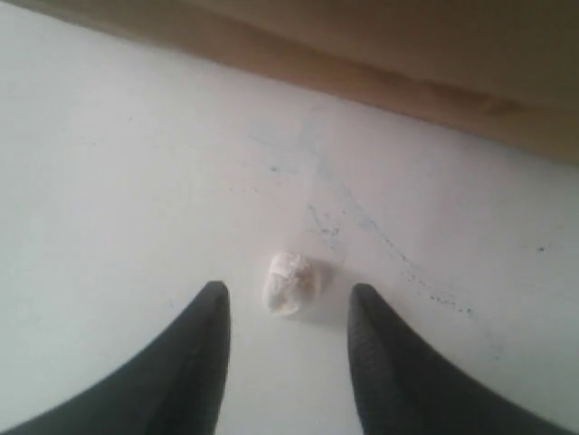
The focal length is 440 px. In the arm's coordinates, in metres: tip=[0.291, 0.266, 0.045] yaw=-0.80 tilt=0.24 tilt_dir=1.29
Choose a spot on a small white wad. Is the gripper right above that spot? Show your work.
Small white wad: at (289, 282)
Going straight down, the gripper lands at: (297, 277)
Offset right in the image ≈ -0.003 m
Offset up in the image ≈ -0.001 m
Image right, in the arm's axes = (cos(yaw), sin(yaw)) = (cos(-0.80), sin(-0.80)) = (0.697, -0.717)
Image up, in the arm's axes = (-sin(yaw), cos(yaw)) = (0.717, 0.697)
Move = offset right × image right + offset up × image up = -0.003 × (0.697, -0.717) + (-0.001) × (0.717, 0.697) = (-0.003, 0.001) m
Goal = tip + move = (0.291, 0.266) + (-0.003, 0.001) = (0.288, 0.267) m
Length of the move = √((-0.003)² + 0.001²) = 0.003 m
Lined up (within 0.02 m)? 0.003 < 0.02, so yes
